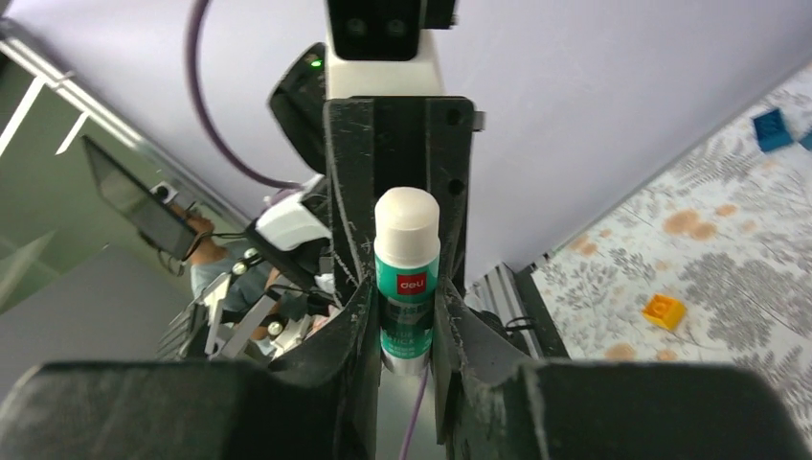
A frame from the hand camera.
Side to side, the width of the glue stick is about 0.7in.
